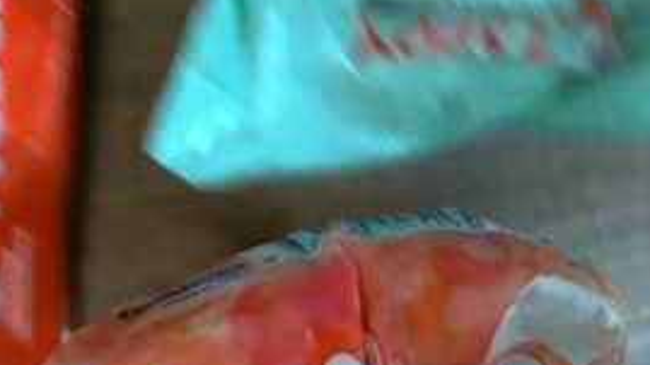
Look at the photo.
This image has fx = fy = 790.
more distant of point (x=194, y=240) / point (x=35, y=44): Point (x=194, y=240).
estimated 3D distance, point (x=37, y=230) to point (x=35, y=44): 1.0 inches.
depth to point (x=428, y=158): 5.7 inches.
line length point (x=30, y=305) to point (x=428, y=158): 2.8 inches.
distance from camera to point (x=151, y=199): 5.0 inches.
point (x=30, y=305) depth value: 4.6 inches.
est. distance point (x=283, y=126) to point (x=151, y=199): 1.4 inches.
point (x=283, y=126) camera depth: 4.0 inches.
